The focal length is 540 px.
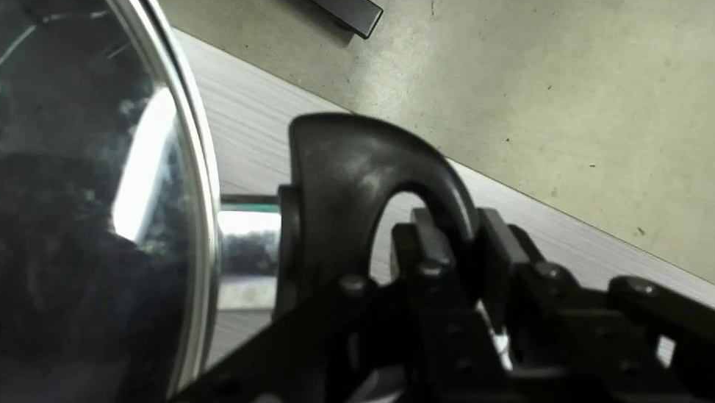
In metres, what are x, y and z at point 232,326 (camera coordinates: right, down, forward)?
(-0.057, 0.056, 0.245)

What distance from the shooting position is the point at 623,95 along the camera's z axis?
1.439m

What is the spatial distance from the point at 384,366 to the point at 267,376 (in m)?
0.039

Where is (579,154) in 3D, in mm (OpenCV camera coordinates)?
(588, -124, 1431)

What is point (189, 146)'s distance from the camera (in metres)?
0.144

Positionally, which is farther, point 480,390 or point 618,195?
point 618,195

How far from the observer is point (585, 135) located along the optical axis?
1427 mm

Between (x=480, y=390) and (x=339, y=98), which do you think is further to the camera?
(x=339, y=98)

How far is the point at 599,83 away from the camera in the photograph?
4.632 ft

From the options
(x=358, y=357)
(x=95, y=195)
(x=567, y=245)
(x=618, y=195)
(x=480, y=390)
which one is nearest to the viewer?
(x=480, y=390)

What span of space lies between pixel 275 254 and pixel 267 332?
0.162ft

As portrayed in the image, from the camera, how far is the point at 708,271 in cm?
161.8

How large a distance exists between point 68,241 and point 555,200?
4.682ft

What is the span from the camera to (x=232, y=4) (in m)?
1.127

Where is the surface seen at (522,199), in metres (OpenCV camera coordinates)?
(0.085, -0.001, 0.279)

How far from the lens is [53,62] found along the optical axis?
13.5 centimetres

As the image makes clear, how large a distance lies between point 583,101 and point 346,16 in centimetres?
70.1

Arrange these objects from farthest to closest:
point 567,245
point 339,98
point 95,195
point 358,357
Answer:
point 339,98 > point 567,245 > point 95,195 > point 358,357

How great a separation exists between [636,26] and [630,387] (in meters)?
1.579

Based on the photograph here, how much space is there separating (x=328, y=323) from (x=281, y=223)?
0.050 meters

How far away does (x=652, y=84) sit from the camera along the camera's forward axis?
1459mm

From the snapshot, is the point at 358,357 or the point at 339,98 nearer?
the point at 358,357

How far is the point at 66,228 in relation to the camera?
14.4 centimetres
